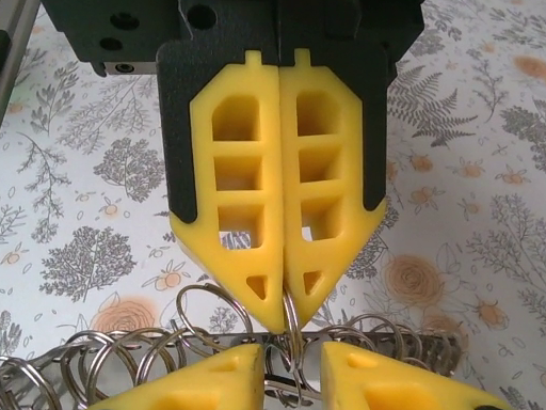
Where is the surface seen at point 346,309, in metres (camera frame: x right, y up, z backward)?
(0.049, -0.069, -0.275)

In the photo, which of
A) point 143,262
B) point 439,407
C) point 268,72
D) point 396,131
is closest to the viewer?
point 439,407

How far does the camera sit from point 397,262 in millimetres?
297

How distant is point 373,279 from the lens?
0.946ft

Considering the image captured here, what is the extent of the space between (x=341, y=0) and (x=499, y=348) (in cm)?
25.1

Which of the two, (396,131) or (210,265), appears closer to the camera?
(210,265)

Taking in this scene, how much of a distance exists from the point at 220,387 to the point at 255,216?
41 millimetres

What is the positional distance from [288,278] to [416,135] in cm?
32.1

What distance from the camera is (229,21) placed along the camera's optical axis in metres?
0.092

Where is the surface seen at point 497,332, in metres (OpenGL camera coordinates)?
(0.146, -0.083, -0.265)

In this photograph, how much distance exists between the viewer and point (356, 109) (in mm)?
96

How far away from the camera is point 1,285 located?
28.3cm

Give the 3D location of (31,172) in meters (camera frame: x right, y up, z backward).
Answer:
(-0.198, 0.027, -0.346)

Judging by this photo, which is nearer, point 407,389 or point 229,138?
point 407,389

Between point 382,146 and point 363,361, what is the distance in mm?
49

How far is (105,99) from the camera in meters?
0.404

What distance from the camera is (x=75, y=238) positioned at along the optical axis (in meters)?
0.306

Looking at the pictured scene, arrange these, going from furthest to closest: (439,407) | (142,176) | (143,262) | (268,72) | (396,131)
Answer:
(396,131), (142,176), (143,262), (268,72), (439,407)

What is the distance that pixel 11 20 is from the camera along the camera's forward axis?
1.613ft

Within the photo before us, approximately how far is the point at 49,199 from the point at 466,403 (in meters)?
0.337

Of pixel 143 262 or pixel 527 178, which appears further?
pixel 527 178

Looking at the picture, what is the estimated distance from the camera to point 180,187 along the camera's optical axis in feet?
0.296

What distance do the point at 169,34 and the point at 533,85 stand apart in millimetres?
452
